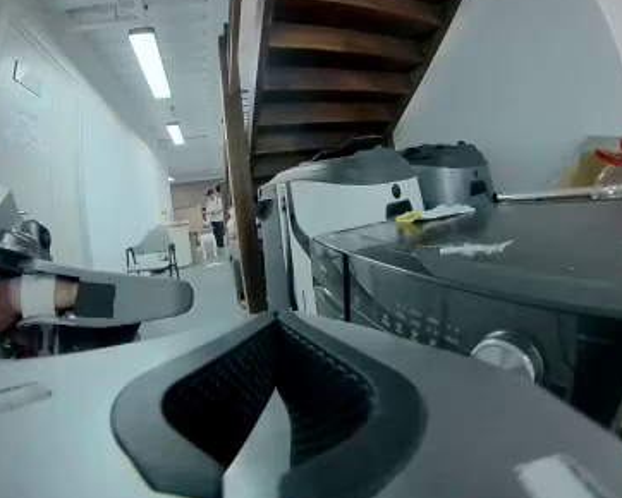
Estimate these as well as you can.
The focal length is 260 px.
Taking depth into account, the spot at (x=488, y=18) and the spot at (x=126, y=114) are 3.6 m apart.
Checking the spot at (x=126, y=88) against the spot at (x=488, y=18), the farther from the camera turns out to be the spot at (x=126, y=88).
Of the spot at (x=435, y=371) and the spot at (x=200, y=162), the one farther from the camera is the spot at (x=200, y=162).
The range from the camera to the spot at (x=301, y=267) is 1.0 m.
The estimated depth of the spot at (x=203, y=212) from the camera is 3.8 m.
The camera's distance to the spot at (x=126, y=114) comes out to 2.4 m.
